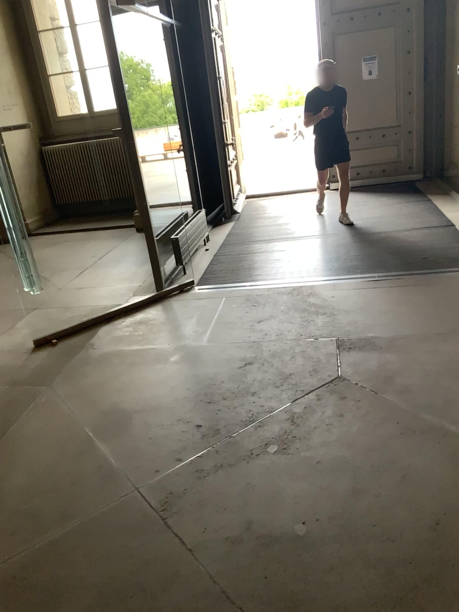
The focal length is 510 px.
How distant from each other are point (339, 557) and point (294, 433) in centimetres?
73

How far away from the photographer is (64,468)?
7.92ft

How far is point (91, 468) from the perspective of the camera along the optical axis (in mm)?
2391

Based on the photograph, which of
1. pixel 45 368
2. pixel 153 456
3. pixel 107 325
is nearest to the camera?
pixel 153 456

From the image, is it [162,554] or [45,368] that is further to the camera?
[45,368]

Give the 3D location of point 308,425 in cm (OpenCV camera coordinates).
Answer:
(38, 59, 249)

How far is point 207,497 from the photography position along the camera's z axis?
2.12 metres

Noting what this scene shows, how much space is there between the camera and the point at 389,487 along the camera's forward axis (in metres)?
2.04

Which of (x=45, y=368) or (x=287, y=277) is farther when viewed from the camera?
(x=287, y=277)

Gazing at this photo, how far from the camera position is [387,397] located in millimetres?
2617

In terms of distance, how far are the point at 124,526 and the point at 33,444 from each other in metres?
0.85

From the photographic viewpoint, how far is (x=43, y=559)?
1.93 metres

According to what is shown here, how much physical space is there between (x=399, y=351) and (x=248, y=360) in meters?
0.90

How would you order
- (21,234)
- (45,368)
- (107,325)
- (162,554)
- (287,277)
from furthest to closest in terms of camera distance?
(287,277) → (107,325) → (21,234) → (45,368) → (162,554)

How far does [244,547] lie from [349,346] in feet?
5.21

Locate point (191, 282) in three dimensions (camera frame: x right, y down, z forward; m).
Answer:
(-0.36, -0.20, 4.66)

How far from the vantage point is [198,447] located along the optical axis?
244 cm

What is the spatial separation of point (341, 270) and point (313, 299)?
673 millimetres

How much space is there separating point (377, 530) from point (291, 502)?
344 mm

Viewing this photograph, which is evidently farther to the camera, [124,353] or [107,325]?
[107,325]

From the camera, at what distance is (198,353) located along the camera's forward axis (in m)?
3.34

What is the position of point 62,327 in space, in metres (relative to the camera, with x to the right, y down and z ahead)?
(-1.30, 0.18, 3.96)

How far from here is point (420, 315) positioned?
341cm
